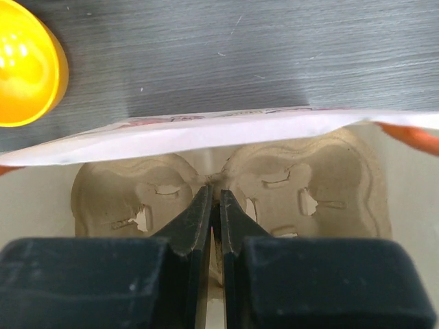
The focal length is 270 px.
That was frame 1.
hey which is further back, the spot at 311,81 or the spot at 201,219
The spot at 311,81
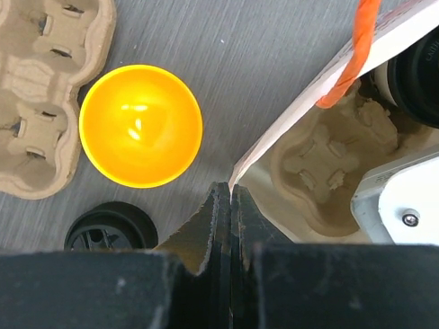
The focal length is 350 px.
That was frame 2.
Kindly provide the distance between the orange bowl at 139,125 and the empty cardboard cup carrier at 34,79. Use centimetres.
9.9 cm
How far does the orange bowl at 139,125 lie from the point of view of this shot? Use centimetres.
35.4 cm
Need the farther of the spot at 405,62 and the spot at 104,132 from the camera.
The spot at 104,132
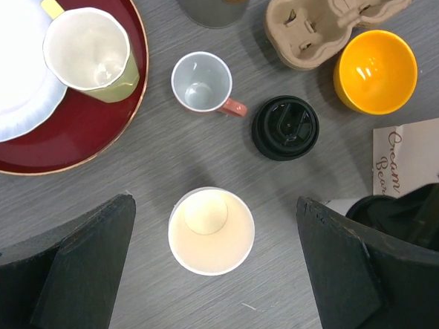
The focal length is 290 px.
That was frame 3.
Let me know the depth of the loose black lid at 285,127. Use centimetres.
39.1 cm
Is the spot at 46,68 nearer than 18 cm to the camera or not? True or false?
False
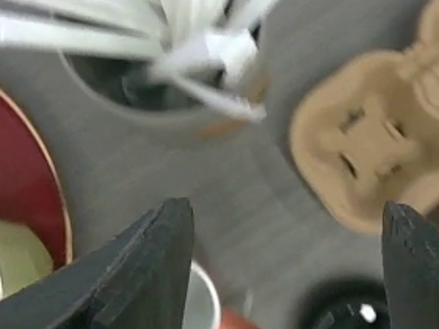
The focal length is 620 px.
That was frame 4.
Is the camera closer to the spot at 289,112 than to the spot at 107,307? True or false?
False
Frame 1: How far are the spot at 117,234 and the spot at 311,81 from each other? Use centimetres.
25.2 cm
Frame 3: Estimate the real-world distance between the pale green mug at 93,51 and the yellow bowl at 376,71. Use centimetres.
38.3 cm
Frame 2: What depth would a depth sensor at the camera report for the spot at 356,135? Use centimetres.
33.4 cm
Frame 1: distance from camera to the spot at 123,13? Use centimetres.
27.8 cm
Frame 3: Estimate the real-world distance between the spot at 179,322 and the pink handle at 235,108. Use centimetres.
31.5 cm
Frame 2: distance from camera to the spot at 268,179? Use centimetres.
36.1 cm
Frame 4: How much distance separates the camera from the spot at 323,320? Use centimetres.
39.6 cm
